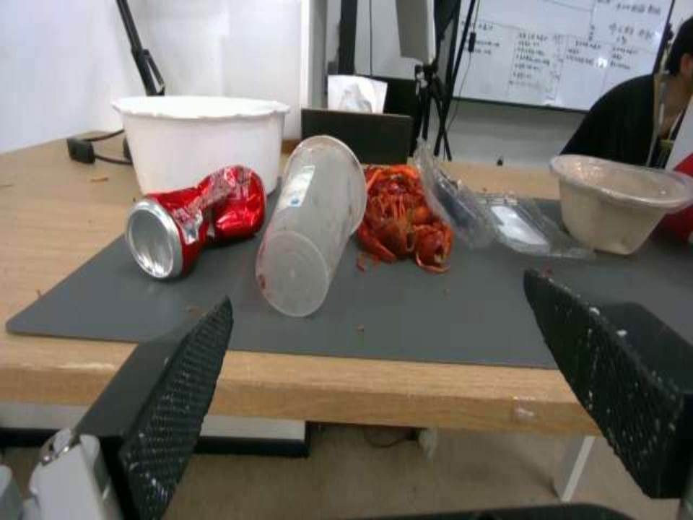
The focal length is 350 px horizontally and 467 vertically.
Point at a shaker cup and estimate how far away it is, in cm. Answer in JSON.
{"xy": [310, 223], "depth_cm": 27.0}
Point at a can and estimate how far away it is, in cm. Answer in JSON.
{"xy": [191, 217], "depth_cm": 30.7}
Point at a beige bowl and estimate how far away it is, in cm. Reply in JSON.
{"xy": [613, 204], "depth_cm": 40.1}
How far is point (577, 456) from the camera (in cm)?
105.6
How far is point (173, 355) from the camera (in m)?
0.084
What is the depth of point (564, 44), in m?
2.357
